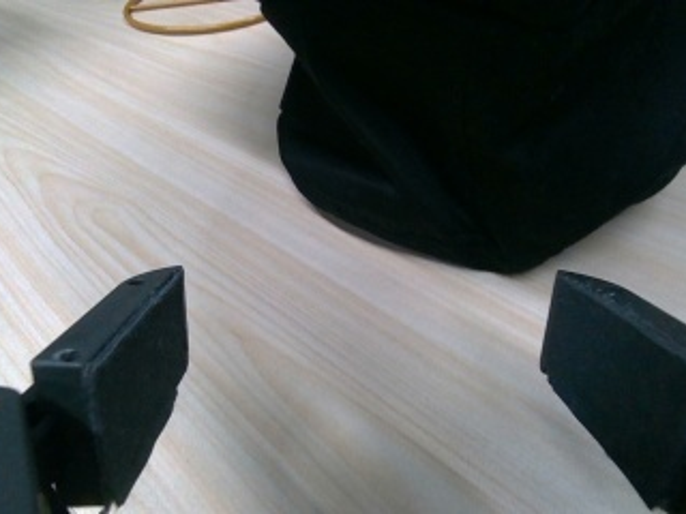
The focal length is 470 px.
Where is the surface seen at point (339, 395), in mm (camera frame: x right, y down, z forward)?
(-1, 43, 144)

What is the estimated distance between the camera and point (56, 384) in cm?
6.1

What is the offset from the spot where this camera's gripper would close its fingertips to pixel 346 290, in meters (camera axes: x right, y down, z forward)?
(-0.002, 0.006, 0.061)

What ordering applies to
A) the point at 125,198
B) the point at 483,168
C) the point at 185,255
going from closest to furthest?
the point at 483,168 < the point at 185,255 < the point at 125,198

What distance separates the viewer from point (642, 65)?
0.463ft

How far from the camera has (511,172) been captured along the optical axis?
0.14 m

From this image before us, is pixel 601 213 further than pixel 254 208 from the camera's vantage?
No

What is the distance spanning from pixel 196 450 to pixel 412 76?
127 millimetres

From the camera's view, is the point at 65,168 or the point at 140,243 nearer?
the point at 140,243

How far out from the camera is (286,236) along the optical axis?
195 mm

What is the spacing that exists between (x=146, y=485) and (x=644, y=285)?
0.573 feet

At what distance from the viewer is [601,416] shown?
81mm

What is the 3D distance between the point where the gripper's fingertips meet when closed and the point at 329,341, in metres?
0.05

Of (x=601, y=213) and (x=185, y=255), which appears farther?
(x=185, y=255)

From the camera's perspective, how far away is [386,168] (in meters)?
0.16

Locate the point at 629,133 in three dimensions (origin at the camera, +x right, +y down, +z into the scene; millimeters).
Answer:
(90, -39, 151)

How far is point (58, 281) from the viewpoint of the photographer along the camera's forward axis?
0.596ft

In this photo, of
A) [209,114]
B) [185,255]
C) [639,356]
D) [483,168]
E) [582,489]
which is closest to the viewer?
[639,356]

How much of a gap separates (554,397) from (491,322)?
30mm

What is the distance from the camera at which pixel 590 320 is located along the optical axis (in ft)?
0.28

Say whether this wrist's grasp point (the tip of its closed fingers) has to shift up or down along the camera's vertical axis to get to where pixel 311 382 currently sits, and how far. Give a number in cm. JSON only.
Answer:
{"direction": "down", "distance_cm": 3.3}

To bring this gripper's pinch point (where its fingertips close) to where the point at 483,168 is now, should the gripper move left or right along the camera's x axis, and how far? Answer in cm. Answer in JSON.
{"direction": "right", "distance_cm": 4.0}

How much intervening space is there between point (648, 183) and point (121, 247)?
205 mm

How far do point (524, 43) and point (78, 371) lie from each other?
123 millimetres

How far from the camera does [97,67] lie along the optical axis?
0.33 m

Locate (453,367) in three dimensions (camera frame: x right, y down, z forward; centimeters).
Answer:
(3.5, 3.5, 15.0)

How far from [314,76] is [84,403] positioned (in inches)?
4.96
